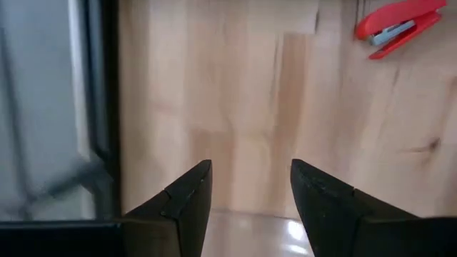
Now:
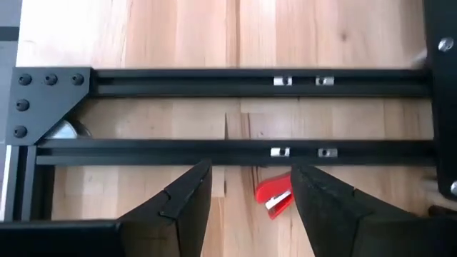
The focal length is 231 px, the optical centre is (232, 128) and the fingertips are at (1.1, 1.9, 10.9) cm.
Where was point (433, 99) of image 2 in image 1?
out of view
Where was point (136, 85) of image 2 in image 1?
out of view
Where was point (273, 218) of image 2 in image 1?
[378, 58]
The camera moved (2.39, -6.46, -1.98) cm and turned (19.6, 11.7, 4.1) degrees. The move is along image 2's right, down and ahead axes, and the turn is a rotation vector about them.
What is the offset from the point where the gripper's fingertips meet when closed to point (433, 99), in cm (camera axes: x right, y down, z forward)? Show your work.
Same point in image 1: out of view, so can't triangulate
Depth by eye ≈ 17.2 cm
Right of the camera = (x - centre x) × depth / focal length = (433 - 232) × 17.2 / 231 = 15.0 cm
Down from the camera = (y - centre y) × depth / focal length = (99 - 128) × 17.2 / 231 = -2.2 cm
From the fingertips = (right, down, depth) - fingertips = (15.0, -2.2, 17.2) - (1.1, 1.9, 10.9) = (13.9, -4.1, 6.3) cm
Would closing now pinch that exact spot? no
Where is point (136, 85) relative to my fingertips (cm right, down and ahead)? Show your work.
Same point in image 1: out of view, so can't triangulate
Depth by eye ≈ 17.9 cm
Right of the camera ≈ -7.6 cm
Down from the camera ≈ -3.4 cm
From the fingertips = (right, down, depth) - fingertips = (-7.6, -3.4, 17.9) - (1.1, 1.9, 10.9) = (-8.7, -5.3, 7.0) cm
Would closing now pinch that exact spot? no
